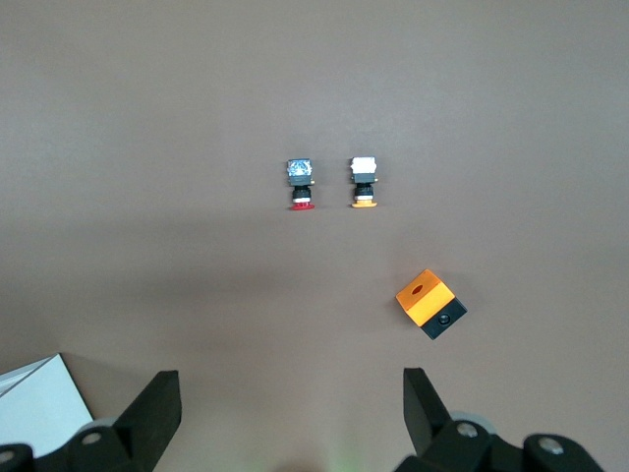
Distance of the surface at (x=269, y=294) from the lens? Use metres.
0.640 m
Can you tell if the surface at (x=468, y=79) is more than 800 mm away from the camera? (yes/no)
no
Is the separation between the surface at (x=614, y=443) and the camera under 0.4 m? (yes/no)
no
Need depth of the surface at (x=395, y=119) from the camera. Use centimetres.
58.8 cm
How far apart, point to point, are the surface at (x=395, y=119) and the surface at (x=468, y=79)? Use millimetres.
125 mm
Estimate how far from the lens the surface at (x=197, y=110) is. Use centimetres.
58.1 cm
